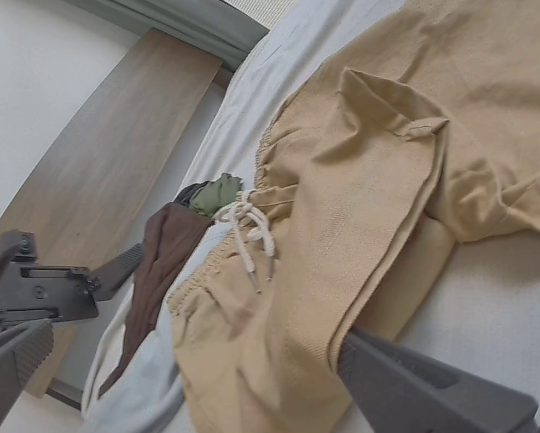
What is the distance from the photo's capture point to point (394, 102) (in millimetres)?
168

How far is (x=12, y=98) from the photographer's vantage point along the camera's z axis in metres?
0.724

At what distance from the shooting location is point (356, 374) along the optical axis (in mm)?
81

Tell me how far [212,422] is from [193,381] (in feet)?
0.169

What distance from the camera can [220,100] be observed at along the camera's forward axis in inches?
47.18

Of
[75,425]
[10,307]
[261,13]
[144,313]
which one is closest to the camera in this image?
[10,307]

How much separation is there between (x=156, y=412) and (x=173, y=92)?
43.22 inches

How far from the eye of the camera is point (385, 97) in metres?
0.168

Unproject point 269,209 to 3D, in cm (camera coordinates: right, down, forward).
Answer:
(0.0, -0.8, 30.8)

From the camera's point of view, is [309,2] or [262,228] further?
[309,2]

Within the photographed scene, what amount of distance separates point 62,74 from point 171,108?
50.4cm

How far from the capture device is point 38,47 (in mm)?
808

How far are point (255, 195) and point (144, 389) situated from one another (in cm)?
26.9

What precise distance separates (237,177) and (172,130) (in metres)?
0.668

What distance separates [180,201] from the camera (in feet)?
1.633

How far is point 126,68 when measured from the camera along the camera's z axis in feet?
3.172

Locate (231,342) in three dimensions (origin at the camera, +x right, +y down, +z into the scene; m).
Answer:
(-0.030, 0.114, 0.249)

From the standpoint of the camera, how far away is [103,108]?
34.62 inches

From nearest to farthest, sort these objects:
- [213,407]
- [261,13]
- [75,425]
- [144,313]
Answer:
[213,407]
[144,313]
[75,425]
[261,13]

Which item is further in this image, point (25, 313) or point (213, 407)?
point (213, 407)

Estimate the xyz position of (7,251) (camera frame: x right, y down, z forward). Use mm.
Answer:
(-137, 24, 109)
